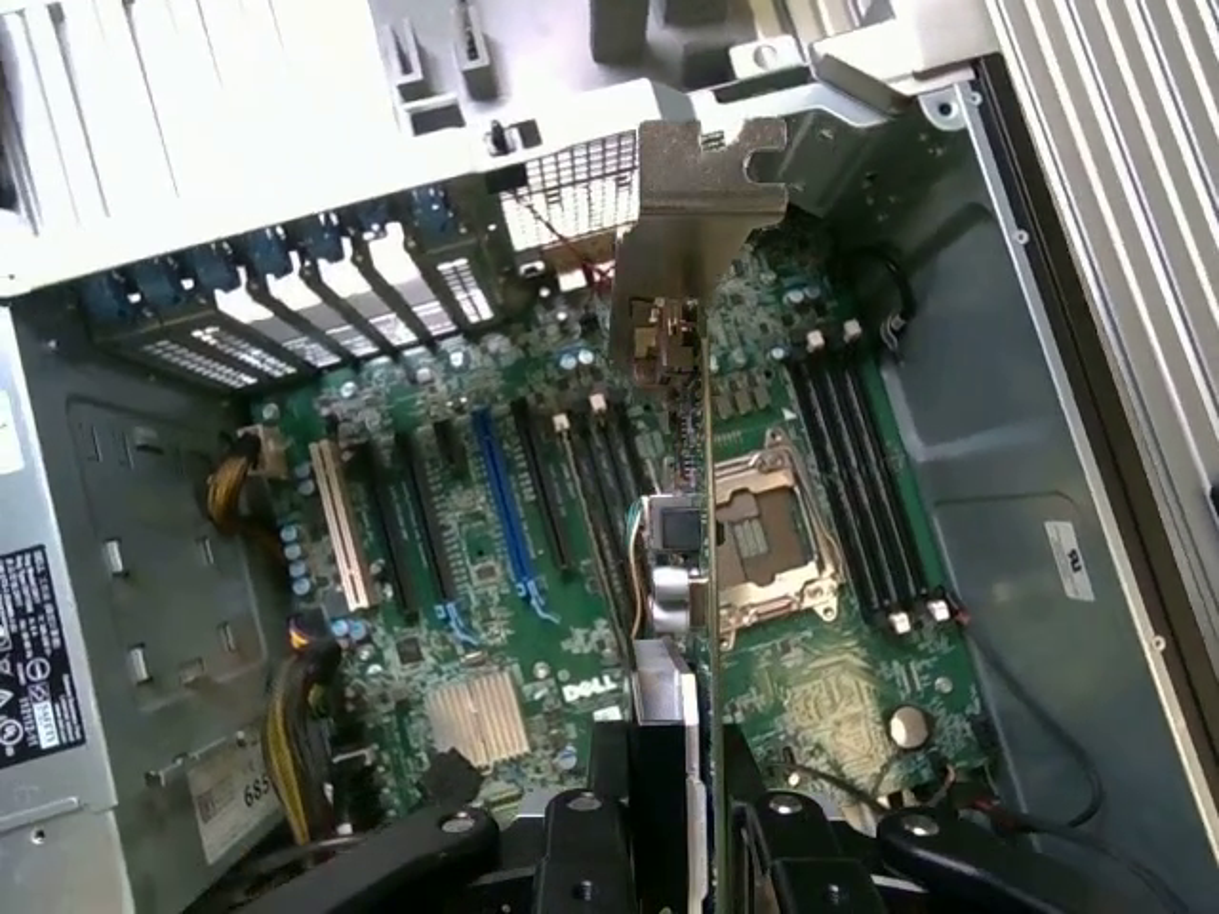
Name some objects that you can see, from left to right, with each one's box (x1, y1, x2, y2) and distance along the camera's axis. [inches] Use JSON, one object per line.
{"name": "metal computer case", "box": [0, 4, 1219, 901], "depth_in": 11.6}
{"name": "yellow black wire bundle", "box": [206, 434, 282, 562], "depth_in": 12.5}
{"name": "yellow black wire bundle", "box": [263, 640, 341, 845], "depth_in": 11.6}
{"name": "black cable", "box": [842, 246, 918, 324], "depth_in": 13.8}
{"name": "black cable", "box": [958, 609, 1107, 828], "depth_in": 14.0}
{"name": "black cable", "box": [983, 805, 1190, 914], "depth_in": 10.5}

